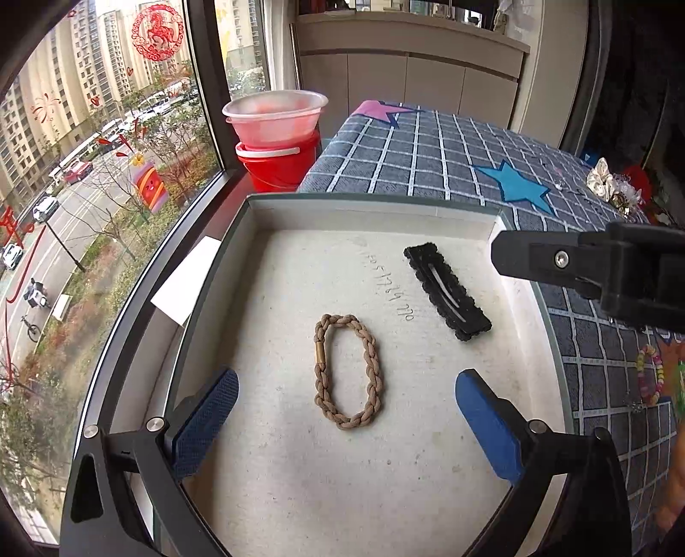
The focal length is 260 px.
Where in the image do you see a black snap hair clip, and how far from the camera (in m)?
(447, 292), 0.166 m

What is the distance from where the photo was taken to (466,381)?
3.78 inches

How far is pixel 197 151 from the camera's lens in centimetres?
80.8

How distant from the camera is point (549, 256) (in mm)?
68

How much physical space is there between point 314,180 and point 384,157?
0.100 m

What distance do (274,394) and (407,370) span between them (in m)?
0.076

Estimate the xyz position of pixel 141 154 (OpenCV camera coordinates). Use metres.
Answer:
(-0.629, -0.425, 0.545)

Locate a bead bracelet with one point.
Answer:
(650,374)

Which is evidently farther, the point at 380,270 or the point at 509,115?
the point at 509,115

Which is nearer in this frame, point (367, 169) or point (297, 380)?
point (297, 380)

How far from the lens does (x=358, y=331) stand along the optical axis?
0.499 feet

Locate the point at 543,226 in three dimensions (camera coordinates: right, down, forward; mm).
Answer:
(217, -73, 224)

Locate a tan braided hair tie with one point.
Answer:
(348, 371)

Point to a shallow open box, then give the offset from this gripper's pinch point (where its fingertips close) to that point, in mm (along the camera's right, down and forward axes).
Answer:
(373, 205), offset (21, -101, 62)

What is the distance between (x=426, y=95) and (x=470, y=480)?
4.755ft

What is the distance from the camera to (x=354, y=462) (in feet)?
0.377

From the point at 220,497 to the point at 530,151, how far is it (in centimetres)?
62.6

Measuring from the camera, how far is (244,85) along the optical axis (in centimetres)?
90.1

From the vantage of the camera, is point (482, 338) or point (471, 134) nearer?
point (482, 338)

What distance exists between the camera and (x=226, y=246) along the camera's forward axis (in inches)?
6.40

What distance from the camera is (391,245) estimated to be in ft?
0.654
